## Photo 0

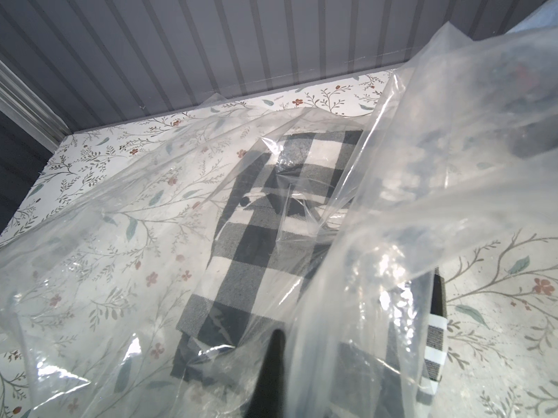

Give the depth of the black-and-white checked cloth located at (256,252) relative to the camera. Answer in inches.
9.3
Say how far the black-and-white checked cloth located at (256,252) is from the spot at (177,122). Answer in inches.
13.7
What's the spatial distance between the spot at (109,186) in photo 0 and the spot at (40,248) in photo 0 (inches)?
4.7
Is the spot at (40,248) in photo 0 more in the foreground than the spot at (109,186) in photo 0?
Yes
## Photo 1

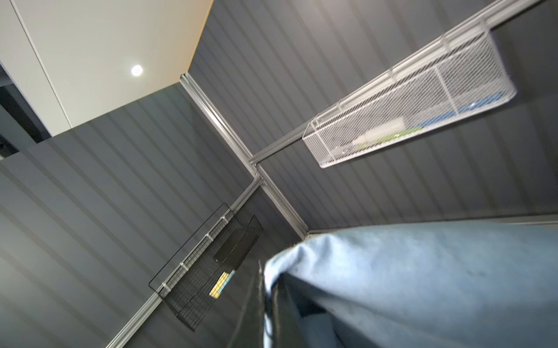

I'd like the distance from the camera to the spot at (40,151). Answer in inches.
22.8
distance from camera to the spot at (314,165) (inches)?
30.4
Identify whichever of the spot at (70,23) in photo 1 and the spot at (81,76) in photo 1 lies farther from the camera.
spot at (81,76) in photo 1
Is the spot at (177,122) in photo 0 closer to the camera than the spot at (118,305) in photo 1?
Yes
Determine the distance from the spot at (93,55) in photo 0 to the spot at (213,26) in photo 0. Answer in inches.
8.7
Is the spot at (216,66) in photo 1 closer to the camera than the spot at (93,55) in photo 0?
No
